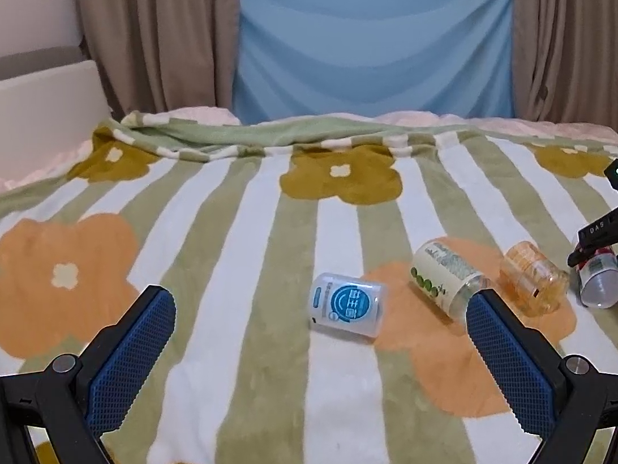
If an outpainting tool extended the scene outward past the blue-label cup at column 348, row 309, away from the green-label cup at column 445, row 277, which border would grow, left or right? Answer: Left
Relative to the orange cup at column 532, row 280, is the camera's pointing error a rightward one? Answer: No
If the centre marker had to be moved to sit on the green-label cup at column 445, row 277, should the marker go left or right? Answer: Right
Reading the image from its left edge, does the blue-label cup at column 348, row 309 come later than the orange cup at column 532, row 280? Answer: No
